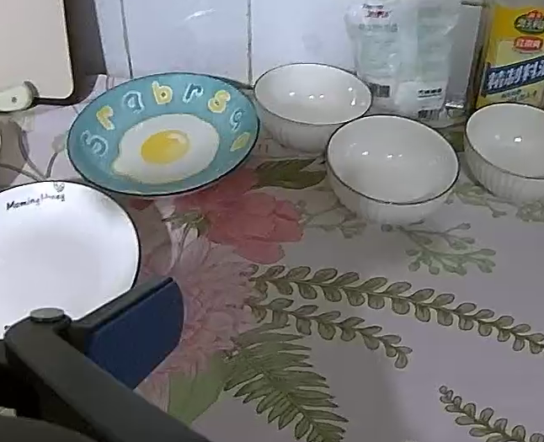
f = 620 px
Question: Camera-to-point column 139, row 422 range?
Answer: 7.0 cm.

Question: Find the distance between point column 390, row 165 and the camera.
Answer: 59.8 cm.

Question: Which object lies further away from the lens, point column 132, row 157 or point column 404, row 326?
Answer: Point column 132, row 157.

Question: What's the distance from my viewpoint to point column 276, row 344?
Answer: 49.9 cm.

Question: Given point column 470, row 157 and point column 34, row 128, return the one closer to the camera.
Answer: Point column 470, row 157.

